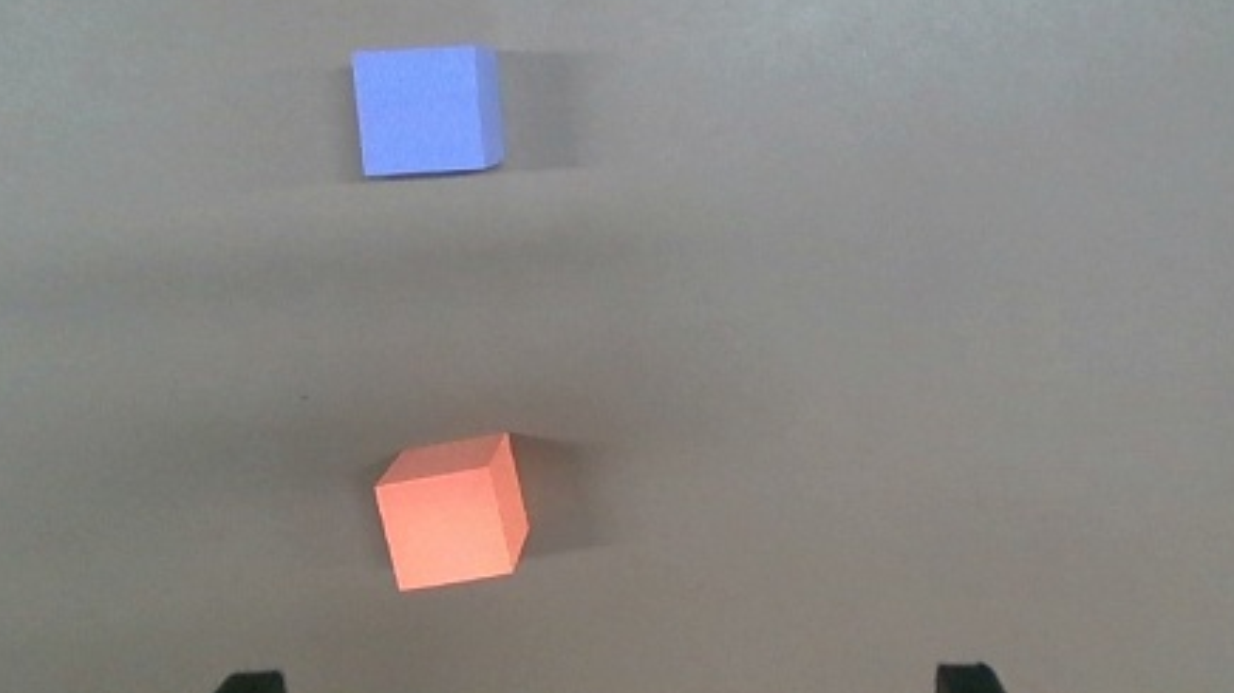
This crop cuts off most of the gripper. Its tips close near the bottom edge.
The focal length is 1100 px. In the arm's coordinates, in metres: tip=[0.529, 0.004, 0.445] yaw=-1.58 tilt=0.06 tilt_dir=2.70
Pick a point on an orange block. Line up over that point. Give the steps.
Orange block: at (454, 510)
Going straight down, the gripper lands at: (680, 255)
Offset right in the image ≈ -0.117 m
Offset up in the image ≈ -0.125 m
Image right, in the arm's axes = (cos(yaw), sin(yaw)) = (cos(-1.58), sin(-1.58)) = (-0.009, -1.000)
Image up, in the arm's axes = (-sin(yaw), cos(yaw)) = (1.000, -0.009)
Move = offset right × image right + offset up × image up = -0.117 × (-0.009, -1.000) + (-0.125) × (1.000, -0.009) = (-0.124, 0.118) m
Goal = tip + move = (0.529, 0.004) + (-0.124, 0.118) = (0.405, 0.122) m
Length of the move = √((-0.124)² + 0.118²) = 0.171 m
Already lined up (within 0.02 m)? 0.171 ≥ 0.02, so no
